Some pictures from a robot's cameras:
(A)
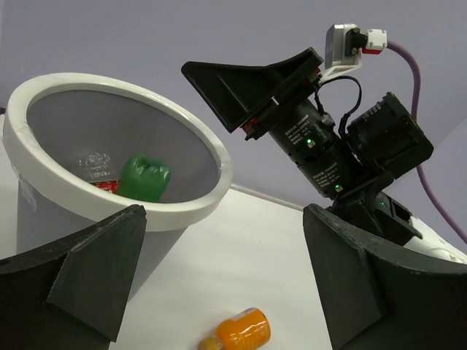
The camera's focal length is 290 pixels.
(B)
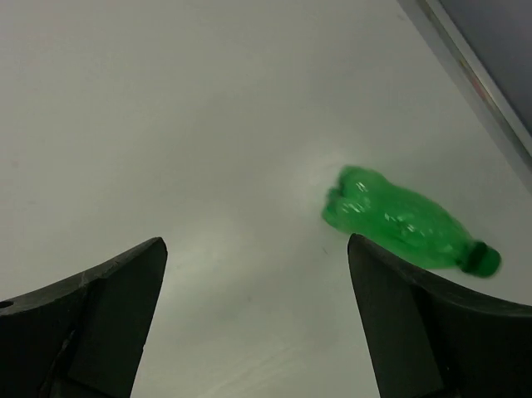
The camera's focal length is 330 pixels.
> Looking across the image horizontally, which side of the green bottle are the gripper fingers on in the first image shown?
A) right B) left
A
